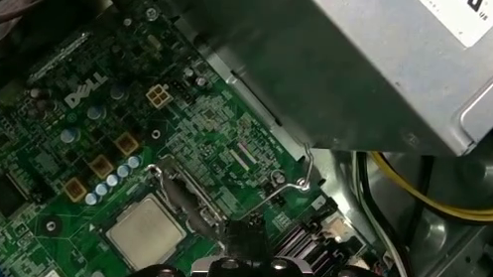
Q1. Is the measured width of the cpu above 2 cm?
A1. Yes

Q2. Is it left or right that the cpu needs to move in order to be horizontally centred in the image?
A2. Right

